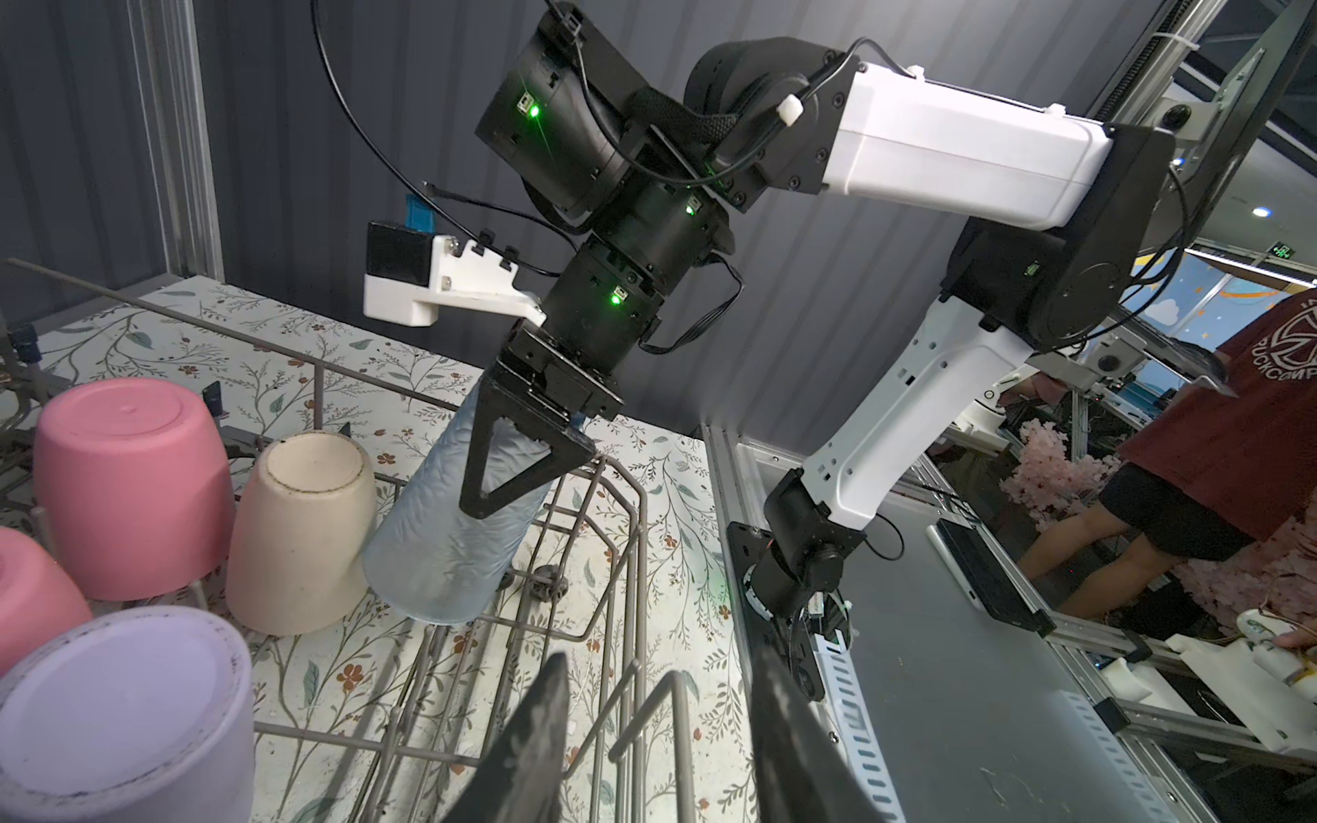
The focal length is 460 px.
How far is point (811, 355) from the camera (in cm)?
71.2
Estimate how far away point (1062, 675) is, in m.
0.609
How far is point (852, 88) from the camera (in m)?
0.228
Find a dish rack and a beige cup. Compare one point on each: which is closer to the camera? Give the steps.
Dish rack: pixel (532, 584), depth ≈ 41.0 cm
Beige cup: pixel (304, 524), depth ≈ 26.3 cm
Depths: 26.3 < 41.0
Answer: beige cup
